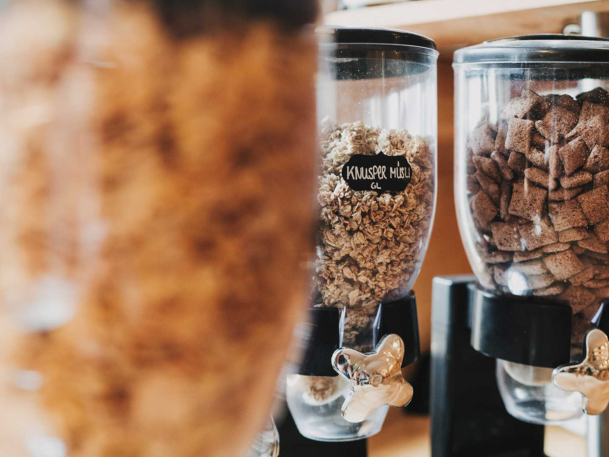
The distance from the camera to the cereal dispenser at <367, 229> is 75.5 centimeters.
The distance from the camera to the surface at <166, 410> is 50.3 centimeters.
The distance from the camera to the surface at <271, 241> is 52.1 centimeters.
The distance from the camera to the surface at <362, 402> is 73.0 centimeters.
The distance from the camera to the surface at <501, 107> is 81.3 centimeters.
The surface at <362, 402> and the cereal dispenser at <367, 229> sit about 12.3 centimeters from each other.
